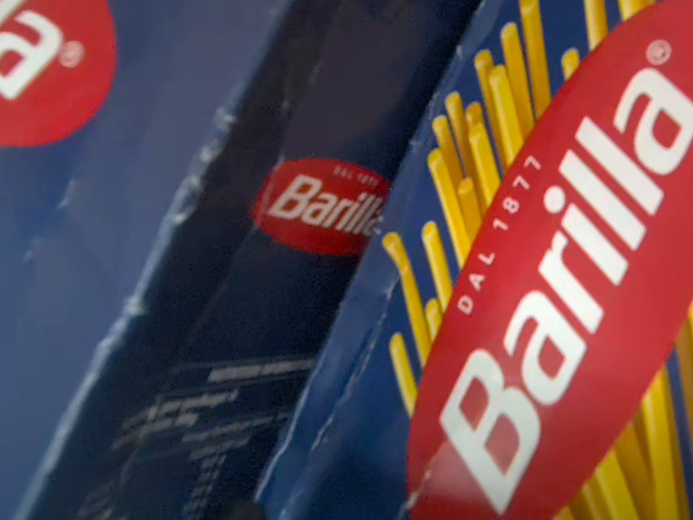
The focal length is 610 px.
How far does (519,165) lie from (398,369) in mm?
36

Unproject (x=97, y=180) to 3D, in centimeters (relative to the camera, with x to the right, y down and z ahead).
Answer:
(-3.2, -1.1, 9.1)

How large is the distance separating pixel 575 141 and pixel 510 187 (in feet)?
0.040

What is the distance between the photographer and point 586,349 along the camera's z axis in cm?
8.2

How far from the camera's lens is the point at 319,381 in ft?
0.370

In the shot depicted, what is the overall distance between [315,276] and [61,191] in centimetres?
3.9

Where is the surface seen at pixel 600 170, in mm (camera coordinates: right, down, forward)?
(36, -12, 82)

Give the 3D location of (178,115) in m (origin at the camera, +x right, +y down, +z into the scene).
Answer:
(-0.020, -0.018, 0.084)

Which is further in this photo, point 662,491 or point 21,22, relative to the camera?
point 21,22

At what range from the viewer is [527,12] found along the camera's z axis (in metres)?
0.093

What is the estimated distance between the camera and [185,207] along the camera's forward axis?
0.082 m

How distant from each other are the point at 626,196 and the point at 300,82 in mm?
49

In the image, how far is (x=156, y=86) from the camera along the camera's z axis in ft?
0.286

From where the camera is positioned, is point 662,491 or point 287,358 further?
point 287,358

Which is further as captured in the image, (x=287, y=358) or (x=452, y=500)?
(x=287, y=358)

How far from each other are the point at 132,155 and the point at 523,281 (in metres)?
0.055

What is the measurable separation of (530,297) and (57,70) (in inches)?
2.92

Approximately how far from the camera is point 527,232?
88 mm

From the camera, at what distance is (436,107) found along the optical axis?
0.104 metres

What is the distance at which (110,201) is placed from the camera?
3.49 inches

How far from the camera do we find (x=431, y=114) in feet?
0.343
